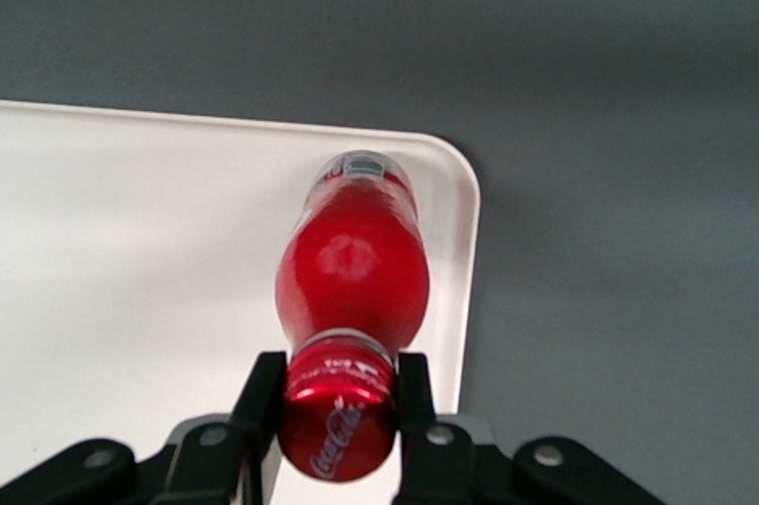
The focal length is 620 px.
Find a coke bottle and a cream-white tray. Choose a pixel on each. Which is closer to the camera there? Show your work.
Coke bottle: at (352, 273), depth ≈ 18.2 cm
Cream-white tray: at (60, 273), depth ≈ 34.4 cm
Depths: 18.2 < 34.4
Answer: coke bottle
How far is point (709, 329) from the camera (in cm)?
33.7
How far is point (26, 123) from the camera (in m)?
0.33
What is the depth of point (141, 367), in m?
0.35
